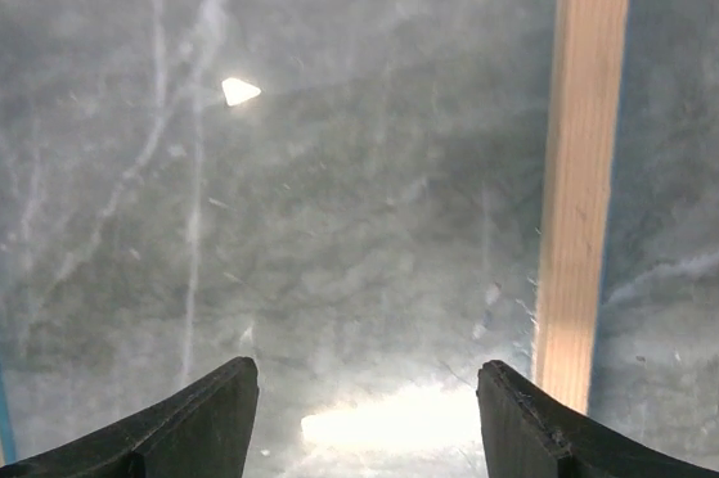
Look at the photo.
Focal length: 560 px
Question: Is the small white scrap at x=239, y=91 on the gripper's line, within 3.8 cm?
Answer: No

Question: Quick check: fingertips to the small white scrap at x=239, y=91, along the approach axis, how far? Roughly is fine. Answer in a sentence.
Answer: The remaining forward travel before the fingers are even with the small white scrap at x=239, y=91 is 12 cm.

